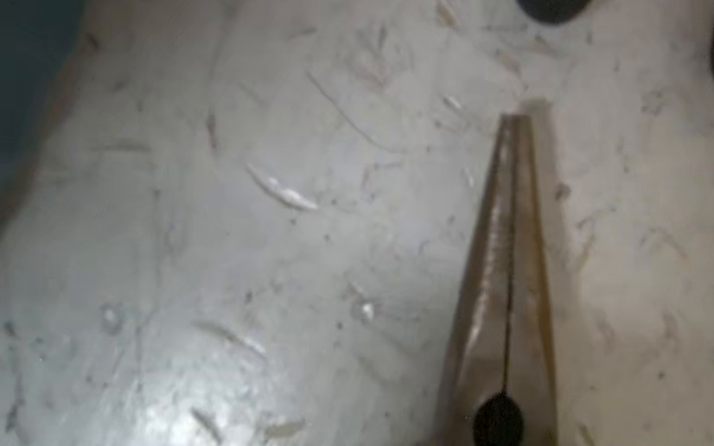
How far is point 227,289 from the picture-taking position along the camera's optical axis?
0.102 metres

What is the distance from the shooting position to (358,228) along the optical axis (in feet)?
0.326

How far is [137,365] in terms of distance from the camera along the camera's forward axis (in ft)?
0.342

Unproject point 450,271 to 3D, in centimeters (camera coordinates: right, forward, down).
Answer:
(1.7, 9.9, 0.8)

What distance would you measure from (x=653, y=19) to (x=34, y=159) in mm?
103

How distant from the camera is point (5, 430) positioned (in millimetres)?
106

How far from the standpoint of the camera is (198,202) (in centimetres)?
10.1

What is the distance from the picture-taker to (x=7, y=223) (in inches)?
4.07

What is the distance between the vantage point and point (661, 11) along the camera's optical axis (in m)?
0.092

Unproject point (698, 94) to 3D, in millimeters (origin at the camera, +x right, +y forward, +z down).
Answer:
(60, 92, -21)

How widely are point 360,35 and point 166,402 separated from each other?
0.065 metres

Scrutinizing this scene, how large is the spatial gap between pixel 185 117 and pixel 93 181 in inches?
0.67

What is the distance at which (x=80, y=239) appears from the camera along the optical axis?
0.103m

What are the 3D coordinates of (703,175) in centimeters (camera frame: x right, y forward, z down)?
(6.1, 9.3, -0.8)

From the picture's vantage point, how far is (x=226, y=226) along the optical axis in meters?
0.101

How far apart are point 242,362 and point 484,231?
0.153 ft

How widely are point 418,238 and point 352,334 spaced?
0.75 inches

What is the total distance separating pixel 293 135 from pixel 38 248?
0.043 m
